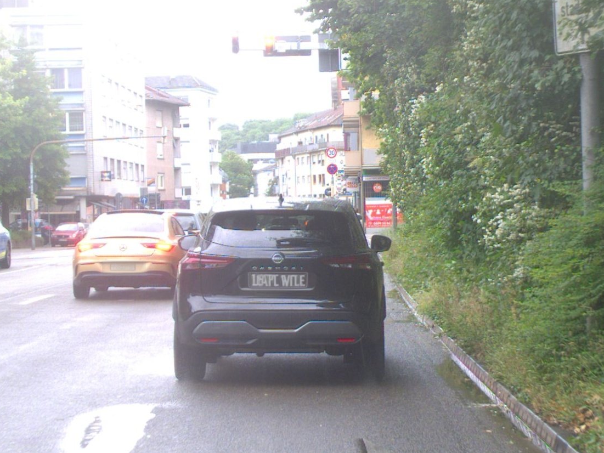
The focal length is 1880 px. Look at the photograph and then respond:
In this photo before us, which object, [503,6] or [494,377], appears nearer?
[503,6]

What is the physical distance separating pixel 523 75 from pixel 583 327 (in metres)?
1.92

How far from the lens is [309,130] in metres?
15.2

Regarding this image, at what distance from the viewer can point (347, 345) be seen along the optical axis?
15.1m

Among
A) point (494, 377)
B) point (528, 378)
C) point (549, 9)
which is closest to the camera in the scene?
point (549, 9)

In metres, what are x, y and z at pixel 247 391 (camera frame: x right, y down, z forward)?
(-0.45, 1.33, 15.28)

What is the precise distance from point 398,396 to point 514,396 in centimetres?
102

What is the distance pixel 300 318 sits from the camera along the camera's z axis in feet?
49.8

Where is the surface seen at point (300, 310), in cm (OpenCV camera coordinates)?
(-1, 68, 1524)

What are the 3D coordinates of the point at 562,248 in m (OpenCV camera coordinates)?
(1.81, 0.15, 13.04)

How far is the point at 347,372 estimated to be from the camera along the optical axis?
15.2 metres

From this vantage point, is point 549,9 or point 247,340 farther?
point 247,340

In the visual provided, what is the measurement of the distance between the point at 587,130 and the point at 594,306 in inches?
143

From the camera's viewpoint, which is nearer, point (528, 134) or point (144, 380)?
point (528, 134)

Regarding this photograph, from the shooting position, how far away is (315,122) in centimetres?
1527

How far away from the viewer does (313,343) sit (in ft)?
50.0

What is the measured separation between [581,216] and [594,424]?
196 centimetres

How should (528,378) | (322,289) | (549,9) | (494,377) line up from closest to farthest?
(549,9), (528,378), (322,289), (494,377)

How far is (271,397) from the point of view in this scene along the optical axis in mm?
15172

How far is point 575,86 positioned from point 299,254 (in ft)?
10.4

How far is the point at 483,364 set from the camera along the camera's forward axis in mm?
17403

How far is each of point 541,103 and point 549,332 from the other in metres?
1.70

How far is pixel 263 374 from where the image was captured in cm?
1523
